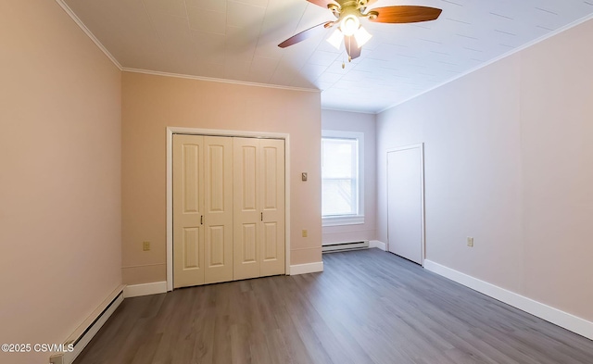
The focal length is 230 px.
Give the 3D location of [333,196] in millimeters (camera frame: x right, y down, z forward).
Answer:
(769, 312, 4883)

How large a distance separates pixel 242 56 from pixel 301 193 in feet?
6.75

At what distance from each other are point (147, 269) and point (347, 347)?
8.57 feet

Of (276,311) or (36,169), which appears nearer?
(36,169)

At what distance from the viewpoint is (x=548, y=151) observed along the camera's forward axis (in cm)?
241

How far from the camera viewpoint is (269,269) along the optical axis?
354 centimetres

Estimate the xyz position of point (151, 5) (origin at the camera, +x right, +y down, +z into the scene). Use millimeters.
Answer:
(-1180, -1440, 1890)

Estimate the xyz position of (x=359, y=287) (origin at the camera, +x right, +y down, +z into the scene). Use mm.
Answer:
(852, 1440, 3166)

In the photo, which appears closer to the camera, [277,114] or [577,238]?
[577,238]

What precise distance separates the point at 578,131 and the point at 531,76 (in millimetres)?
756

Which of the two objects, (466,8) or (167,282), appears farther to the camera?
(167,282)

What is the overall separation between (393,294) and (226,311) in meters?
2.07

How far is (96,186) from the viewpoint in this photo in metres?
2.39

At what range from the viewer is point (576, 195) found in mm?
2215

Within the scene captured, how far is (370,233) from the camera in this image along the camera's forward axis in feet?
16.5

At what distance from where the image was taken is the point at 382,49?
2.57 metres

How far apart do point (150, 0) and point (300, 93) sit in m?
2.24

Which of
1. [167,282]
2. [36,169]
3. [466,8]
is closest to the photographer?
[36,169]

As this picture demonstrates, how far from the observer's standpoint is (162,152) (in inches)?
122

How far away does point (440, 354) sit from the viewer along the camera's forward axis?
1.93 meters

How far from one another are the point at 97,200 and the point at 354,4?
2929 millimetres

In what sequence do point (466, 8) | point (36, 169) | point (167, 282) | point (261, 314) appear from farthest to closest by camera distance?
point (167, 282), point (261, 314), point (466, 8), point (36, 169)

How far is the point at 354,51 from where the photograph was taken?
1942mm
